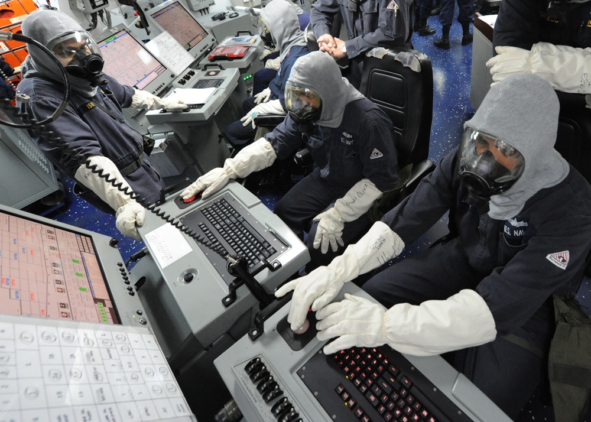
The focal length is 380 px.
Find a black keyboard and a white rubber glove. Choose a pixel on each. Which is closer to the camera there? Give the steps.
Black keyboard: pixel (233, 234), depth ~ 120.2 cm
White rubber glove: pixel (408, 324), depth ~ 90.3 cm
Depths: 90.3 < 120.2
Closer: white rubber glove
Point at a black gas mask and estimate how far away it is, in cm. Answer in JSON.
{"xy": [486, 168], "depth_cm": 90.5}
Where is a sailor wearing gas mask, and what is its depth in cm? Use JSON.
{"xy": [89, 118], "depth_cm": 152.2}
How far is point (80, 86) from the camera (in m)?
1.472
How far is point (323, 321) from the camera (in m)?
0.924
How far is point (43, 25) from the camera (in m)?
1.329
